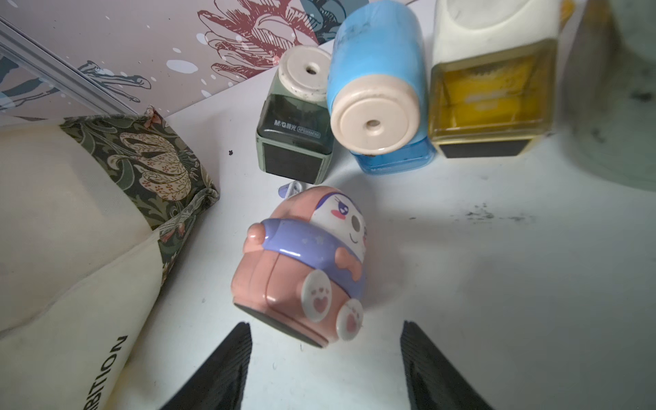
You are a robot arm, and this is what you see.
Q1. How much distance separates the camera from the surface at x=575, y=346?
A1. about 10.0 cm

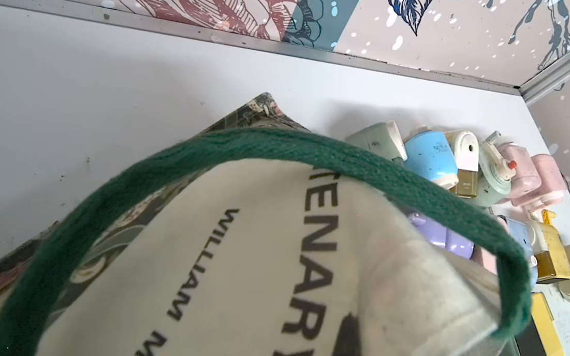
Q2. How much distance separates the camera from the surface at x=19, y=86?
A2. about 34.6 cm

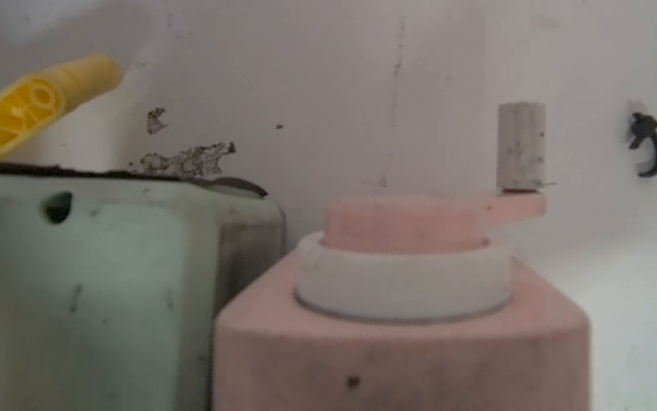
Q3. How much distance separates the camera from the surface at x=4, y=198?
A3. about 8.4 cm

